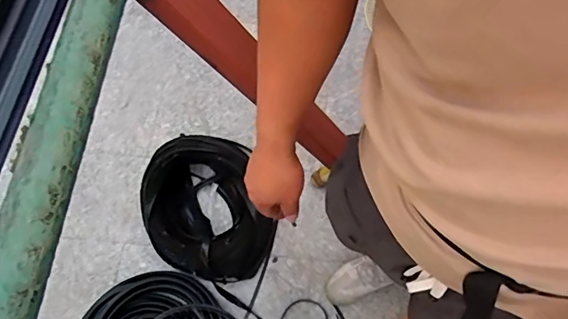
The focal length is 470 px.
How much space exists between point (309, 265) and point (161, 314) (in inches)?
17.65

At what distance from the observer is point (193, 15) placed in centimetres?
64.2

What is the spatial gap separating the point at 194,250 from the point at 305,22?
101.0cm

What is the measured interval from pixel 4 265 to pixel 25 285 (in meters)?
0.023

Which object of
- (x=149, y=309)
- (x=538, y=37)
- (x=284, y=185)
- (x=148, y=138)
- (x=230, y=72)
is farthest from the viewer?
(x=148, y=138)

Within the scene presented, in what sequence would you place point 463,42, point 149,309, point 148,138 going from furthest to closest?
point 148,138 > point 149,309 > point 463,42

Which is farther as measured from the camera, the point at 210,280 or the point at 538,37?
the point at 210,280

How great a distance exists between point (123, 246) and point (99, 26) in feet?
3.683

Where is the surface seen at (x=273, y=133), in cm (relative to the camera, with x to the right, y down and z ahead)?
(-1.2, -3.0, 55.3)

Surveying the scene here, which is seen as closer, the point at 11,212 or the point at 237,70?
the point at 11,212

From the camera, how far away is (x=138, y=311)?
1.373 metres

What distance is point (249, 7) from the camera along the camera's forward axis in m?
1.870

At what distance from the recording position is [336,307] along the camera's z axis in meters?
1.380

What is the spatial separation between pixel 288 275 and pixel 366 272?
0.790 ft

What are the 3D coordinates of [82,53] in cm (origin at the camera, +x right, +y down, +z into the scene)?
(-19.9, -10.5, 48.0)

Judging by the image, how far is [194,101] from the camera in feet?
5.566

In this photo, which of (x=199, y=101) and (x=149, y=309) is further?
(x=199, y=101)

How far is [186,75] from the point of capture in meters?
1.769

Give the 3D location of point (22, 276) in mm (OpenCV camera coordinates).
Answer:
(-212, 95, 392)

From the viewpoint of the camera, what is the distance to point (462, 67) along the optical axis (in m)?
0.267

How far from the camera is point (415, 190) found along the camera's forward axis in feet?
1.199

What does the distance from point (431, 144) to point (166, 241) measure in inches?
47.00

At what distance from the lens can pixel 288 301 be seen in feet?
4.580
